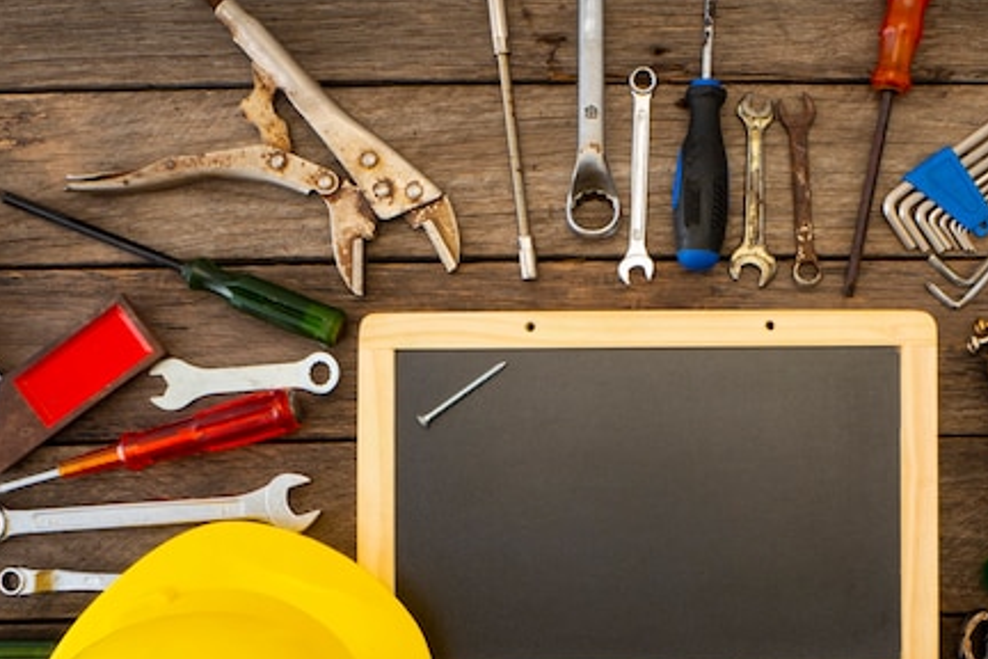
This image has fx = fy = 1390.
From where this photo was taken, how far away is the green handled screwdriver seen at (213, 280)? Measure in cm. 84.9 cm.
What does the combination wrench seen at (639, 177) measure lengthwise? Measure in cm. 13.7 cm.
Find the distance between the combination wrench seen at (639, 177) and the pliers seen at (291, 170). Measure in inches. 8.5 in.
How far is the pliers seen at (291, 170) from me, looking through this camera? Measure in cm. 86.3 cm.
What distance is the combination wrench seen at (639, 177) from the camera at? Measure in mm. 872 mm.
